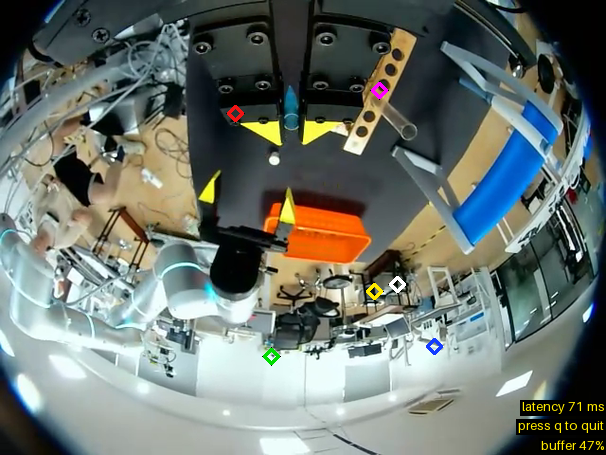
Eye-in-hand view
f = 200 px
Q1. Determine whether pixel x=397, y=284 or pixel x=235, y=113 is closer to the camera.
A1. pixel x=235, y=113

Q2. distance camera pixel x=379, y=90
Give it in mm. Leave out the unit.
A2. 244

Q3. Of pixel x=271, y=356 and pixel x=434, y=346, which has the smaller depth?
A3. pixel x=434, y=346

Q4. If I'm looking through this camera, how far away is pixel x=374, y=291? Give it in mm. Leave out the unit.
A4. 2463

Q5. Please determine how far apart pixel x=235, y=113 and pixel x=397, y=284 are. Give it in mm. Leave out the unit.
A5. 2310

